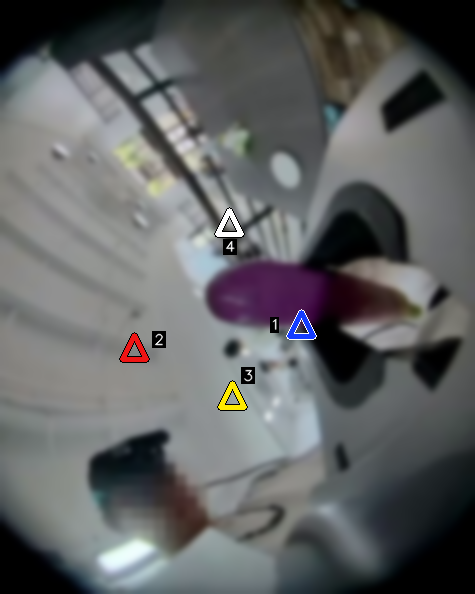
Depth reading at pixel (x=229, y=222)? 4.0 metres
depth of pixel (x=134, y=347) 2.2 metres
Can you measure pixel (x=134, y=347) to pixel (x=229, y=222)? 4.1 metres
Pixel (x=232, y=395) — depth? 2.0 metres
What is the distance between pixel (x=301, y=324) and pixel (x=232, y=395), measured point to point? 2.5 metres
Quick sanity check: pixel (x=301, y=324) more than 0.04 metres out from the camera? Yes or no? yes
